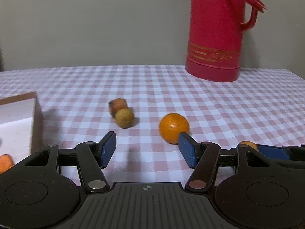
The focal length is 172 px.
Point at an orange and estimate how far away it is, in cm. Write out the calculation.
Pixel: (173, 127)
Edge pixels: (162, 137), (184, 117)
Apparent span = sqrt((184 - 162)^2 + (137 - 117)^2) = 30 px
True span: about 3.7 cm
Depth = focal length * true span / apparent span = 172 * 3.7 / 30 = 21.2 cm
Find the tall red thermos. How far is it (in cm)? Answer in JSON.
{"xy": [218, 13], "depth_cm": 32.3}
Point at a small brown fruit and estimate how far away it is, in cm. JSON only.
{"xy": [118, 105], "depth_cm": 23.9}
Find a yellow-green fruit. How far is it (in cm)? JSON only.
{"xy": [124, 117], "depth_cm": 22.3}
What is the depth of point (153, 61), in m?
0.514
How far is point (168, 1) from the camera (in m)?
0.436
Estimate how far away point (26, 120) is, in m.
0.223
